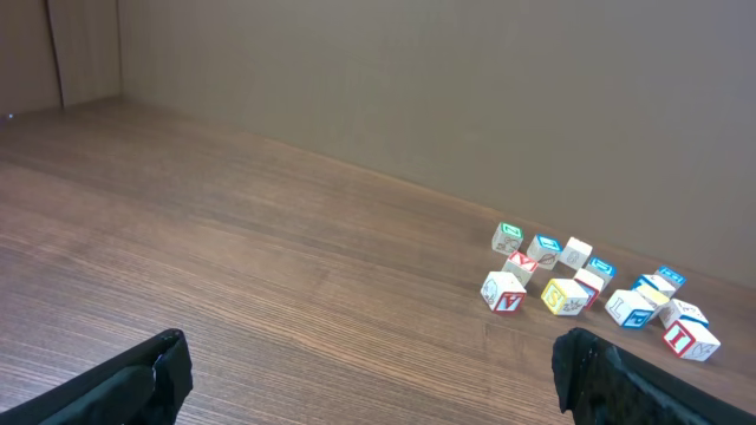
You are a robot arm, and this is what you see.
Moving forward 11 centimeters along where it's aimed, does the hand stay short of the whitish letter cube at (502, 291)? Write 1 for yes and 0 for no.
1

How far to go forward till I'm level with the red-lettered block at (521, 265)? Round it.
Something like 29 centimeters.

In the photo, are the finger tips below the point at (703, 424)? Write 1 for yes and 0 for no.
0.

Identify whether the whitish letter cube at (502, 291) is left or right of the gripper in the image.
For the whitish letter cube at (502, 291), it's right.

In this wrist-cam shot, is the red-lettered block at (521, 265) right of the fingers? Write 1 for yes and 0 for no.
1

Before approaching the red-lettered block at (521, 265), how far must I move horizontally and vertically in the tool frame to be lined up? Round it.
In the gripper's own frame, pointing the fingers straight at the red-lettered block at (521, 265) calls for a shift of 16 centimeters to the right and 17 centimeters down.

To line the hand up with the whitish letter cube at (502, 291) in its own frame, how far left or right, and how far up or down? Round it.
Move the gripper 12 centimeters to the right and 17 centimeters down.

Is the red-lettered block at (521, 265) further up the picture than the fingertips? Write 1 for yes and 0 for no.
1.

